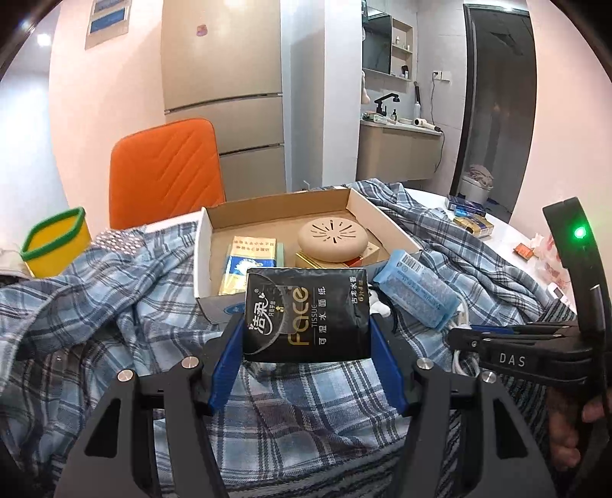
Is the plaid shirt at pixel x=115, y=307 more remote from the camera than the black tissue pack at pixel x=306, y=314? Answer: Yep.
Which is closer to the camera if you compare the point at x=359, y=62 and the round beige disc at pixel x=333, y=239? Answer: The round beige disc at pixel x=333, y=239.
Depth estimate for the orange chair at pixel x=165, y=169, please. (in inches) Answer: ~20.0 in.
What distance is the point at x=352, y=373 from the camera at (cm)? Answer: ~17.3 cm.
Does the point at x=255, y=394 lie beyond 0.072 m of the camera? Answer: Yep.
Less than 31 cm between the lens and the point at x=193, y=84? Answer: Nope.
